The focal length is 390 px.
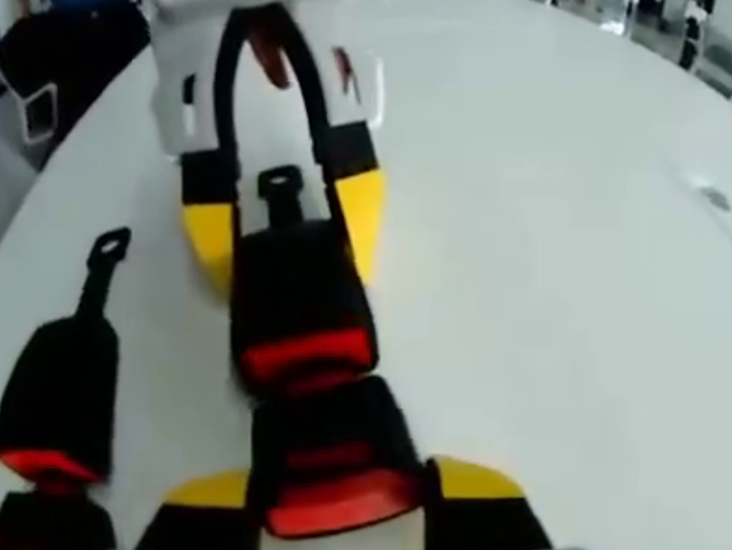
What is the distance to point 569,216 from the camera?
218 mm

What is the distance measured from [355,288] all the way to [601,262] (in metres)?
0.14

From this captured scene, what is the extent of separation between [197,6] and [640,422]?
9.41 inches

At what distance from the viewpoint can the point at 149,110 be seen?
1.181 ft

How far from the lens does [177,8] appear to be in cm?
10.4

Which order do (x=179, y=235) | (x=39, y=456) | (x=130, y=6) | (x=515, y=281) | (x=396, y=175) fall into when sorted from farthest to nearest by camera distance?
1. (x=130, y=6)
2. (x=396, y=175)
3. (x=179, y=235)
4. (x=515, y=281)
5. (x=39, y=456)

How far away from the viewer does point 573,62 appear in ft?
1.53

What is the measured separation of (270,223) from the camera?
198 mm

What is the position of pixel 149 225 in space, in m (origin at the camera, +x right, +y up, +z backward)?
(-0.135, 0.033, -0.220)

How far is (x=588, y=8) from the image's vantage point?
3.58 m

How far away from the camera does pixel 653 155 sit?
0.934 feet

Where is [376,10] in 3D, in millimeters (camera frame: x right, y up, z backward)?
(34, 542, -672)

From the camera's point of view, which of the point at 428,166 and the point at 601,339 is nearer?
the point at 601,339

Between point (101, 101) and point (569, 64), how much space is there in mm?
670

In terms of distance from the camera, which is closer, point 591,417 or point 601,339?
point 591,417

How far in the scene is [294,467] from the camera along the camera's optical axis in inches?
3.96

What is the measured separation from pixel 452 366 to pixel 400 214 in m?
0.10

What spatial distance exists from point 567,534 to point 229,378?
14.7 centimetres

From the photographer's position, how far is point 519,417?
0.14 meters

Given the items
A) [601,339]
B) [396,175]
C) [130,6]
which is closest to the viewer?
[601,339]

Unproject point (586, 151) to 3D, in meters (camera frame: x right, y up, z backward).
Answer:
(0.181, 0.102, -0.274)

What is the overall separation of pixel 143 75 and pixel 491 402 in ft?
2.05

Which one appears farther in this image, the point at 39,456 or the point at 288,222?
the point at 288,222
